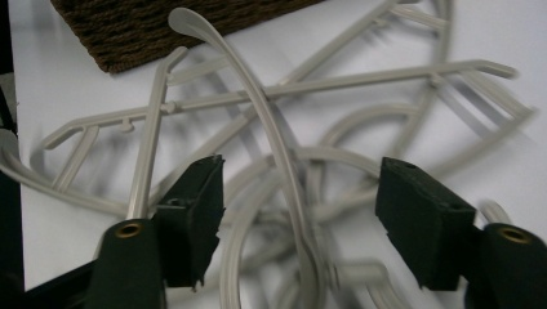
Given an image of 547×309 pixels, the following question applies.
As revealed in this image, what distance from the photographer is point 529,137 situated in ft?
0.68

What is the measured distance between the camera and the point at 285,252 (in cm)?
17.4

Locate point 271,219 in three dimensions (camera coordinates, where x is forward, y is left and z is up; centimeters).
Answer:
(18.2, 0.1, -4.2)

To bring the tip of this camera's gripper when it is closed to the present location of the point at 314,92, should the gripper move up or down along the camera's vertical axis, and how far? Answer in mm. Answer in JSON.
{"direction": "up", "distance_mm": 56}

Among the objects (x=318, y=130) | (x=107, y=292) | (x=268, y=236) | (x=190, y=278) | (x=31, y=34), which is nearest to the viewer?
(x=107, y=292)

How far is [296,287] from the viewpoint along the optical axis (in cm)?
16.1

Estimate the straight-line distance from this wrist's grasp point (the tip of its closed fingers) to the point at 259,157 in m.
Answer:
0.10

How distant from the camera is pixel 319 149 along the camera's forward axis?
19.8 cm

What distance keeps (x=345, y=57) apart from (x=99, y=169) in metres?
0.22

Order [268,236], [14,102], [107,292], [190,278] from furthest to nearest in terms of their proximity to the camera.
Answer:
1. [14,102]
2. [268,236]
3. [190,278]
4. [107,292]

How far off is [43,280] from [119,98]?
0.14 meters

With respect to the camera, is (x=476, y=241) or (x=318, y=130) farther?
(x=318, y=130)

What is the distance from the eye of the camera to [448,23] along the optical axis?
26.3cm

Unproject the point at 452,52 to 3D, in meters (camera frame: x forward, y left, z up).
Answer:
(0.252, -0.162, 0.093)

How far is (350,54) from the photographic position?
25.4 centimetres

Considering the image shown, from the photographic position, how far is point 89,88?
24.9cm

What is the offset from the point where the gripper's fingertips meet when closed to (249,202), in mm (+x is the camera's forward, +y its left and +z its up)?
(73, 24, -26)

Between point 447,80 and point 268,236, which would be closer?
point 268,236

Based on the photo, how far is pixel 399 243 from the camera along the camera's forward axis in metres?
0.09

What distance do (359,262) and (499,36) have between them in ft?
0.82

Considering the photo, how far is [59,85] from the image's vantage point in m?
0.25

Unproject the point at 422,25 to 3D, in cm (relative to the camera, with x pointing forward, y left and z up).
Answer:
(27.0, -14.5, 12.6)

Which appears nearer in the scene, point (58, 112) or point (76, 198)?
point (76, 198)

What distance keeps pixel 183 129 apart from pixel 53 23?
0.21m

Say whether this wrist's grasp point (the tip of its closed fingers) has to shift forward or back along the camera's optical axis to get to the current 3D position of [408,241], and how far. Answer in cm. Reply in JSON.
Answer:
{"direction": "back", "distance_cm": 3.2}

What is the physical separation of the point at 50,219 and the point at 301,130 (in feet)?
0.62

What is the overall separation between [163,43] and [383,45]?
200mm
